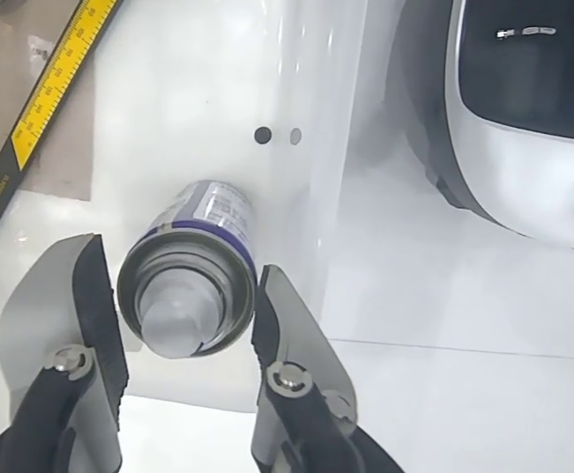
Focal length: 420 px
(1) Camera distance of the spot at pixel 310,27?
a) 10.3 centimeters b) 19.5 centimeters
Solution: b) 19.5 centimeters
(2) Order the spot at pixel 447,154 and the spot at pixel 109,167 by distance to the camera: which is closest?
a) the spot at pixel 447,154 b) the spot at pixel 109,167
Solution: b) the spot at pixel 109,167
(3) distance from camera to the spot at pixel 269,61?
a) 13.2 centimeters b) 8.8 centimeters c) 19.7 centimeters
Solution: c) 19.7 centimeters
(4) I want to know how far the spot at pixel 210,46 is from the camera.
a) 19.3 centimeters b) 36.7 centimeters c) 69.7 centimeters d) 10.2 centimeters
Solution: a) 19.3 centimeters
(5) Give me the direct distance from the spot at pixel 447,154 to the spot at pixel 310,27.
a) 34.6 centimeters b) 102.2 centimeters c) 59.5 centimeters
Solution: c) 59.5 centimeters
(6) Which is the far one, the spot at pixel 160,177 or the spot at pixel 463,309?
a) the spot at pixel 463,309 b) the spot at pixel 160,177
Solution: a) the spot at pixel 463,309
